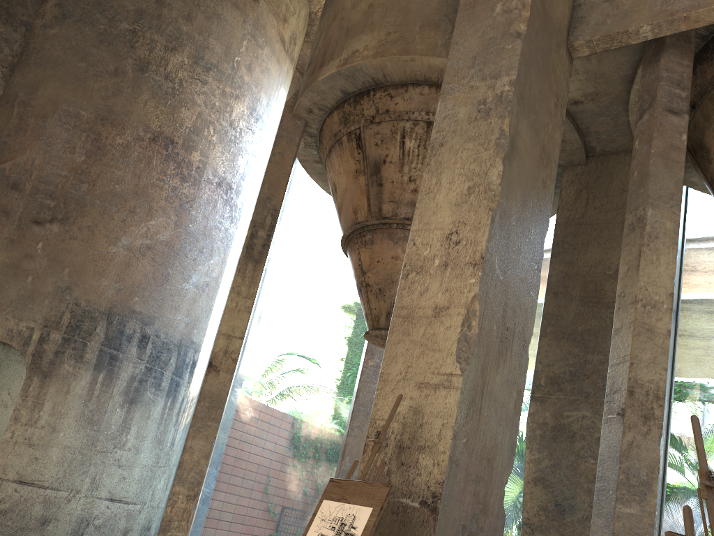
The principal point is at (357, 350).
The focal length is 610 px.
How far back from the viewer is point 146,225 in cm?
953

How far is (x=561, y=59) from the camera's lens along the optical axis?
17.5 ft

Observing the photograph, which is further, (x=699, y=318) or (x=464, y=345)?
(x=699, y=318)

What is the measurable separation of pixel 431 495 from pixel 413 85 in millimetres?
5352

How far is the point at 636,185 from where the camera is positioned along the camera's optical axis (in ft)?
17.5

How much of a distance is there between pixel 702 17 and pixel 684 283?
40556mm

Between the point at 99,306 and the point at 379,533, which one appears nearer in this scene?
the point at 379,533

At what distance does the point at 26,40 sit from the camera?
9823 mm

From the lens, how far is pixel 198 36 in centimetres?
1035

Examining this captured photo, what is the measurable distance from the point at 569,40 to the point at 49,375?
7562 mm

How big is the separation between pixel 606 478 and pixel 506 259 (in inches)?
71.7

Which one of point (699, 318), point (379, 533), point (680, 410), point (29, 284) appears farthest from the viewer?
point (680, 410)

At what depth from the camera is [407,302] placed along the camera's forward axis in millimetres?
4292

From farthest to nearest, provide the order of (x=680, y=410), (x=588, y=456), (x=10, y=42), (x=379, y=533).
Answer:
(x=680, y=410)
(x=10, y=42)
(x=588, y=456)
(x=379, y=533)

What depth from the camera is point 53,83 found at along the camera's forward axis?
9.43 metres

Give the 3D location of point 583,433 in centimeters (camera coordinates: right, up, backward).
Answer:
(253, -91, -683)

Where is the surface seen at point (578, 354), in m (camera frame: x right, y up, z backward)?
(2.58, -0.05, -7.14)

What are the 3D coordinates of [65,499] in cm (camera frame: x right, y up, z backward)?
(-405, -206, -851)

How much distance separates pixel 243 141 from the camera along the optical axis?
11164mm

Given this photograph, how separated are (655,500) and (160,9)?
1027cm

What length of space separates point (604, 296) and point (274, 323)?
18623 mm

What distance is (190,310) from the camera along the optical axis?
33.6 ft

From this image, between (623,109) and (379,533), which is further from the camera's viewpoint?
(623,109)
